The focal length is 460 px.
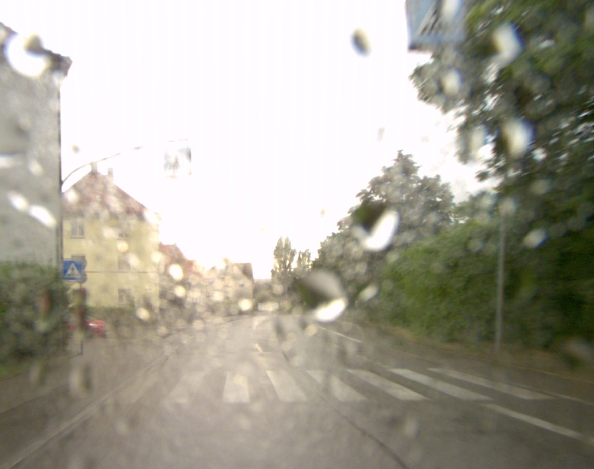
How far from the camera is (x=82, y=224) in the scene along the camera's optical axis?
35.6 meters

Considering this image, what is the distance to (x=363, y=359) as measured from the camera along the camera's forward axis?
48.7 feet

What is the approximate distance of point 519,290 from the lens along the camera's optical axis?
13.6 metres

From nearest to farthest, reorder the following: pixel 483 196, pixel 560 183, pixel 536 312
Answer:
pixel 560 183 → pixel 536 312 → pixel 483 196

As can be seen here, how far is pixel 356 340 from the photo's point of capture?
21854mm

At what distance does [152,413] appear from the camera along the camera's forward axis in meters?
6.84

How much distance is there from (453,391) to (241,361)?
6711mm

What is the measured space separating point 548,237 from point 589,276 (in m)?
2.25

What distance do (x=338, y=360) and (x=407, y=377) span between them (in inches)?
140

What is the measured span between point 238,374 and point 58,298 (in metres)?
5.69

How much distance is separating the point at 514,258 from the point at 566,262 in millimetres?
2334

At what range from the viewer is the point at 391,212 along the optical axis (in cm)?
3441

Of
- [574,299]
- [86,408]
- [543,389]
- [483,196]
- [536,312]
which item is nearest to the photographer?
[86,408]

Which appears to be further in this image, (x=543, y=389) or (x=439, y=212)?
(x=439, y=212)

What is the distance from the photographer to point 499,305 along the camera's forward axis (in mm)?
14467

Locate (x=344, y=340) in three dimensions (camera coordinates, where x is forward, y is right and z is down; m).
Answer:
(21.82, 2.03, 5.01)

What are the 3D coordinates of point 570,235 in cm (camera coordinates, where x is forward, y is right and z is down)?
(1234, 611, 18)

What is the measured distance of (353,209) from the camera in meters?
35.9

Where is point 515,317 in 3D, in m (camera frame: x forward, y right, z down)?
(13.87, 5.79, 2.41)

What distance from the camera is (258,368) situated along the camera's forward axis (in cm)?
1238

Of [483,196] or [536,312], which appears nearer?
[536,312]

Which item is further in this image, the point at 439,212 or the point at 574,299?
the point at 439,212

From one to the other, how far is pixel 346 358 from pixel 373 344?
4115 millimetres
